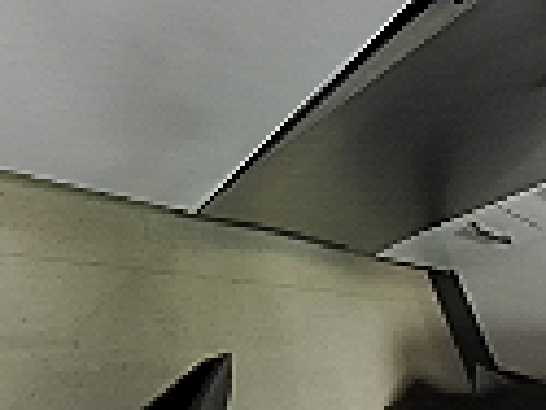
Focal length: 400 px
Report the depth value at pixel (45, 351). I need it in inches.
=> Approximately 25.9 inches.
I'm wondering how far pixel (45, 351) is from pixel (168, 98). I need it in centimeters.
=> Around 45.6 centimeters.
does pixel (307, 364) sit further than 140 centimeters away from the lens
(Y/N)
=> N.
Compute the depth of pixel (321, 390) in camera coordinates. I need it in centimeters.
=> Somewhere near 94.7 centimeters.
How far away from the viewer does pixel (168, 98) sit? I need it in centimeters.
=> The camera is 56.7 centimeters from pixel (168, 98).
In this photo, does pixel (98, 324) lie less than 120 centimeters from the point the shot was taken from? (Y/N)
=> Y.
